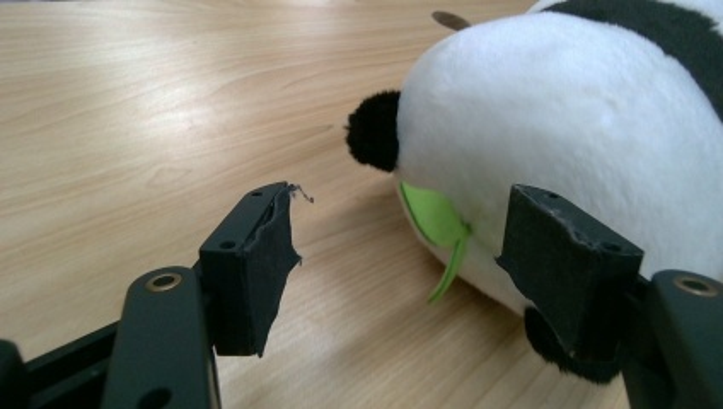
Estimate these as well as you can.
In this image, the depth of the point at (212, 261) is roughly 7.1cm.
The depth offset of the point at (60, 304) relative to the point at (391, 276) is -4.2cm.
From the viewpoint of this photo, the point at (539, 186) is 12.5cm away.
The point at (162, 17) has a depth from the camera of 27.4cm.
